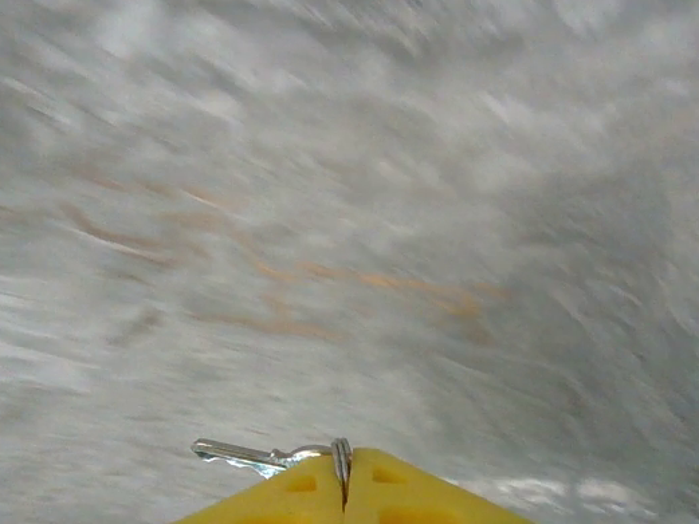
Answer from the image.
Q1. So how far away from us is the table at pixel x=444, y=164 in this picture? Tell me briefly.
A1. About 12.4 centimeters from the camera.

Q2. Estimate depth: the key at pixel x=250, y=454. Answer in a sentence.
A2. It's roughly 14.7 centimeters from the lens.

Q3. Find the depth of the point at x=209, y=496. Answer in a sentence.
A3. The depth is 15.9 centimeters.

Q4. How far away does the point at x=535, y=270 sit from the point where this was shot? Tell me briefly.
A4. 11.8 centimeters.

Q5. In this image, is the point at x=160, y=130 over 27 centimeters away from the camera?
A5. no

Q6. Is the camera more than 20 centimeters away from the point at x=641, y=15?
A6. no

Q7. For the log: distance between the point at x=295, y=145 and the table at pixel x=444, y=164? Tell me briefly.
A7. Around 4.0 centimeters.

